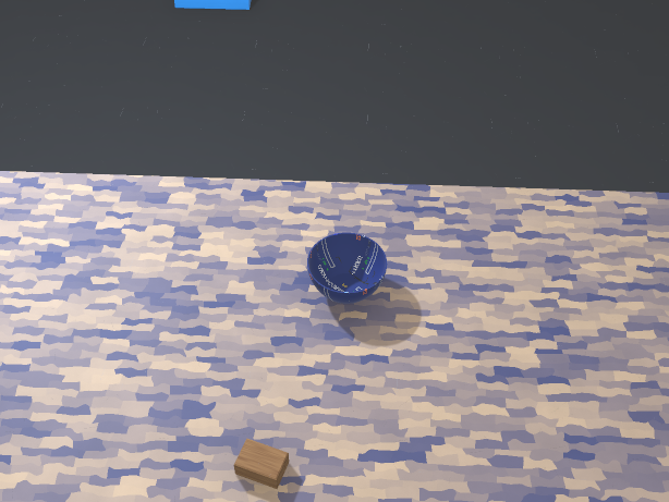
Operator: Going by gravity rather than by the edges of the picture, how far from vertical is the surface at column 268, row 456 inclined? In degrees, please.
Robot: 90 deg
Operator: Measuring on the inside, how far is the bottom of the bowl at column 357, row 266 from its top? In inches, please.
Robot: 1.9 inches
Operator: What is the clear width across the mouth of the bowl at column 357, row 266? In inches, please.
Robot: 3.6 inches
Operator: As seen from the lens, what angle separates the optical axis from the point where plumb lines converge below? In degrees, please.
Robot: 41 deg
